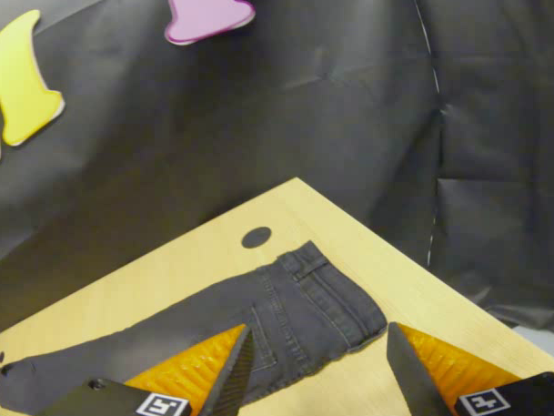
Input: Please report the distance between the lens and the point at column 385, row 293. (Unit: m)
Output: 0.258 metres from the camera.
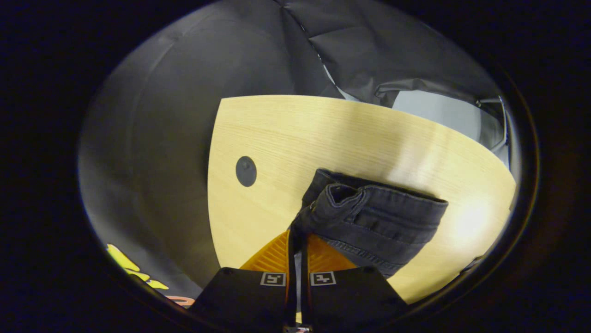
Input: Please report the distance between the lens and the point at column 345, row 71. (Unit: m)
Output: 0.540 metres from the camera.
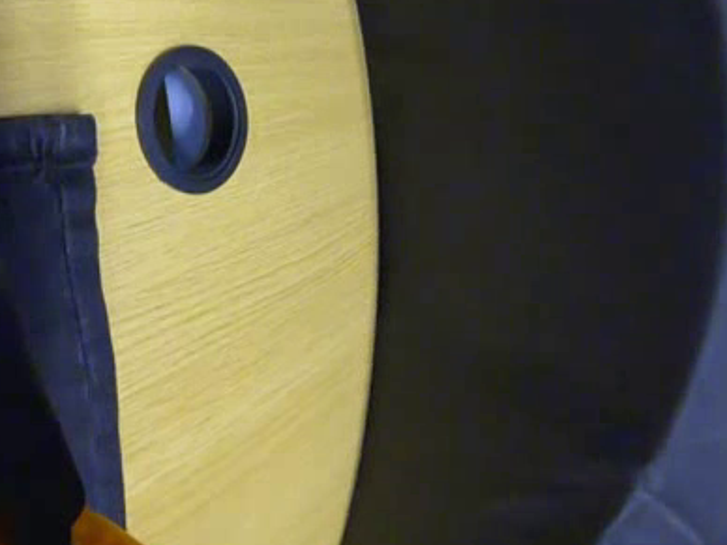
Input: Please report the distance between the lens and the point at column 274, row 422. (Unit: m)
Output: 0.313 metres from the camera.
